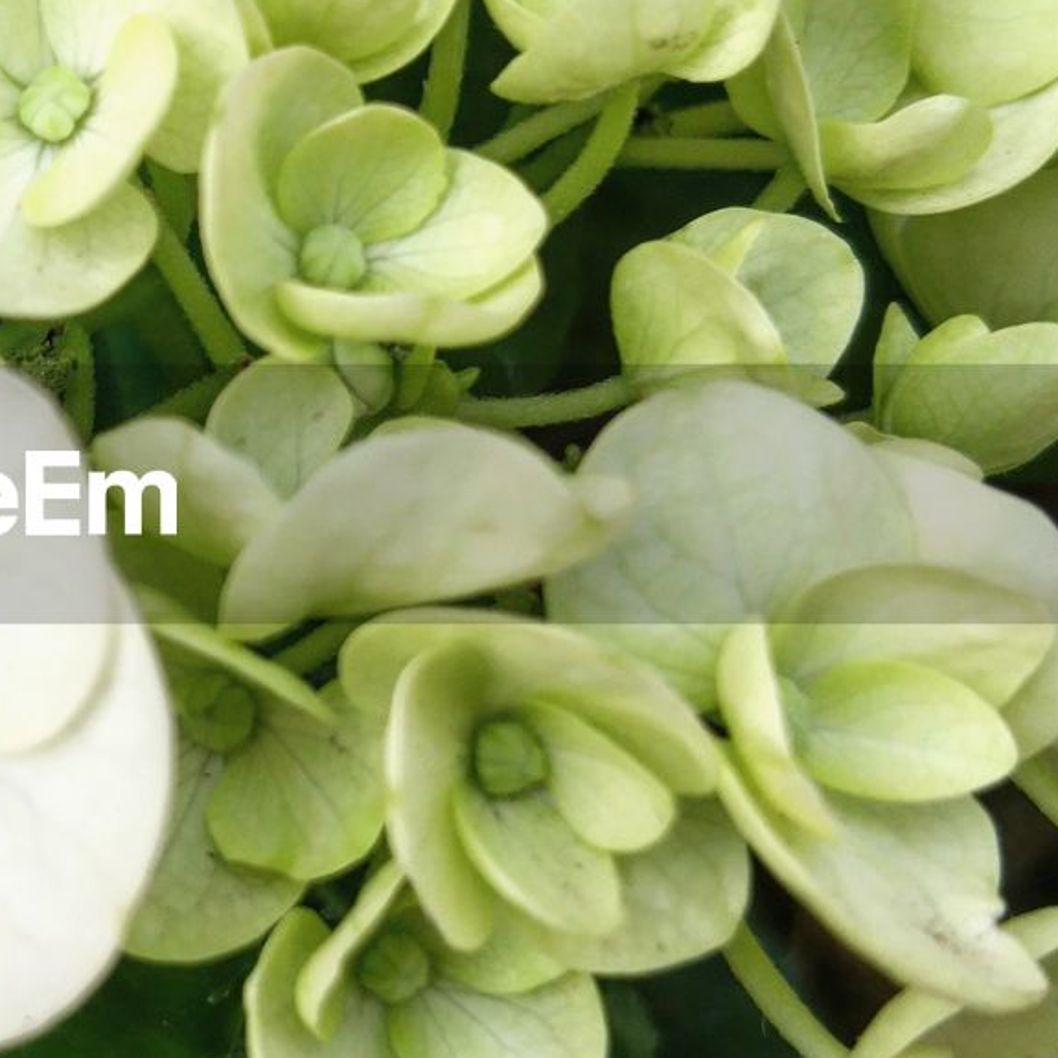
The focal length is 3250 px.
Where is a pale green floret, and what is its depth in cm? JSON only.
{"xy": [862, 654], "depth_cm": 15.1}
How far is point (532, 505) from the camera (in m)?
0.139
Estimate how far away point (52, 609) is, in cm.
14.1
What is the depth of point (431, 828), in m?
0.146
